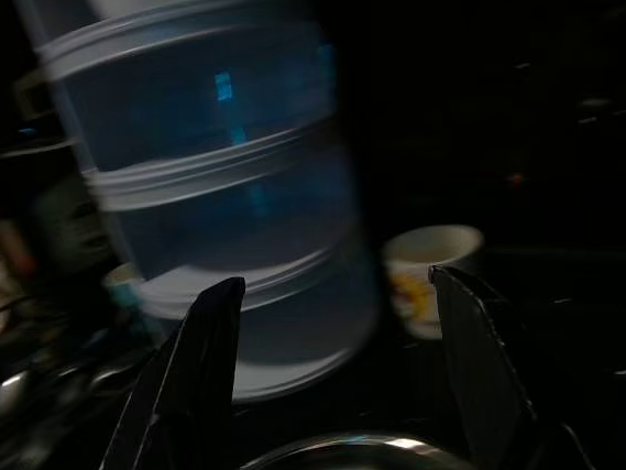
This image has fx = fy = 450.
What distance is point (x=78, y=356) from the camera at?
In this image, the depth of point (x=78, y=356) is roughly 59.3 cm.
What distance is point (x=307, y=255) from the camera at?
In this image, the depth of point (x=307, y=255) is roughly 41.2 cm.
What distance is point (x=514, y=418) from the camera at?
In this image, the depth of point (x=514, y=418) is roughly 6.7 cm.
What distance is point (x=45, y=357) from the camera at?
In this image, the depth of point (x=45, y=357) is roughly 59.4 cm.
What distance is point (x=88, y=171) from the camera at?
In this image, the depth of point (x=88, y=171) is roughly 39.3 cm.
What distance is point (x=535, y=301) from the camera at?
In this image, the depth of point (x=535, y=301) is roughly 43.4 cm.
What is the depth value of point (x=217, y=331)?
The camera is separated from point (x=217, y=331) by 8.2 cm.
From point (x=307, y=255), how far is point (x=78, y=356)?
The straight-line distance between point (x=307, y=255) and point (x=78, y=356) is 38.9 cm.
